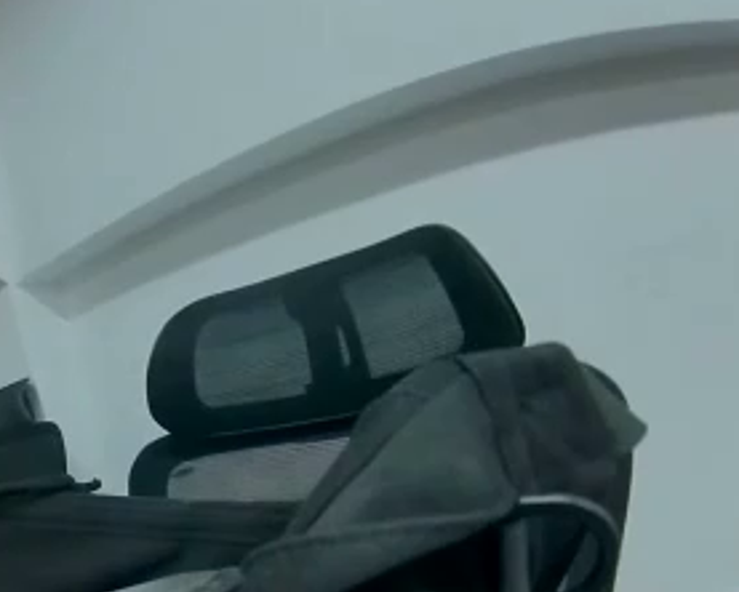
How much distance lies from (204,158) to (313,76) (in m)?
0.283

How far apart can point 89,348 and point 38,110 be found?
0.750 m

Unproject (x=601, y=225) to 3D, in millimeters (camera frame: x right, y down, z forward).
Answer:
(474, -154, 824)

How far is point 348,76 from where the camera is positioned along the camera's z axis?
0.768m

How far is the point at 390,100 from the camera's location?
0.786 m

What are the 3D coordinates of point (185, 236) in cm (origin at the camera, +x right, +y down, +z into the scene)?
(-46.6, -17.0, 98.1)

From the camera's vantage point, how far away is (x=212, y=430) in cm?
36.7

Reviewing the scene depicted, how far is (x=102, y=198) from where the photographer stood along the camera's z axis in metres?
0.876

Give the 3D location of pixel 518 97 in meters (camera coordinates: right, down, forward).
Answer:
(0.320, -0.418, 0.847)

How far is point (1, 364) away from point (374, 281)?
1332 mm

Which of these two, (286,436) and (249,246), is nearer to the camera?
(286,436)

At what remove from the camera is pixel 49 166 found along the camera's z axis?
91.0 centimetres

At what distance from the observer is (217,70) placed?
32.07 inches

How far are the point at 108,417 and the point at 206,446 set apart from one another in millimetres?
949

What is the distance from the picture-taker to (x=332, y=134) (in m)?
0.857

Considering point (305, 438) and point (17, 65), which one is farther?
point (17, 65)

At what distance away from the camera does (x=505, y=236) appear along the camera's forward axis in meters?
0.857

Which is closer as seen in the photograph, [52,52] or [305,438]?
[305,438]

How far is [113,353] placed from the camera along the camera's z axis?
1.032 metres

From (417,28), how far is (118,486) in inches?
58.22

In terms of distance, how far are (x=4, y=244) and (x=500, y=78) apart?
139.9 centimetres
